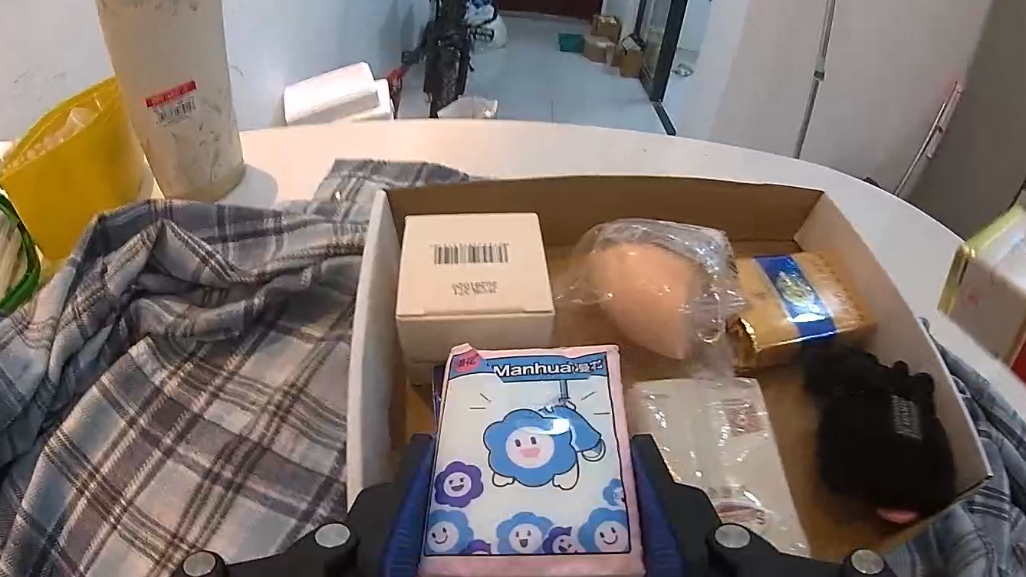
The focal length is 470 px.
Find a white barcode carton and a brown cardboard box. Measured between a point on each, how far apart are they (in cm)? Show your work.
White barcode carton: pixel (475, 275), depth ≈ 15.5 cm
Brown cardboard box: pixel (606, 26), depth ≈ 264.5 cm
Offset across the image ≈ 202.3 cm
Depth offset = 264.5 - 15.5 = 249.0 cm
Straight-line distance = √(offset across the image² + depth offset²) = √(202.3² + 249.0²) = 320.8 cm
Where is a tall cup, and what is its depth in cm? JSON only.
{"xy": [176, 30], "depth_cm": 16.4}
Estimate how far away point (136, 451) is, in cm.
14.2
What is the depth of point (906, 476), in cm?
13.0
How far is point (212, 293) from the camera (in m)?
0.181
